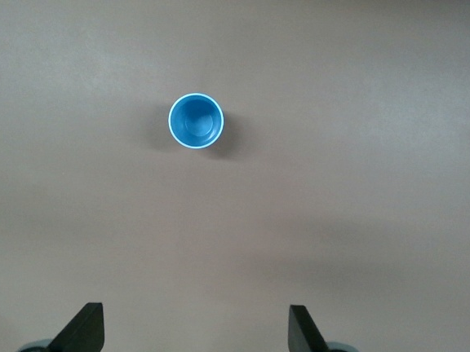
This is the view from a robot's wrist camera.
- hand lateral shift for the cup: 28 mm left.
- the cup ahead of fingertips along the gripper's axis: 404 mm.
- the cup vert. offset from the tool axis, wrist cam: 157 mm up.
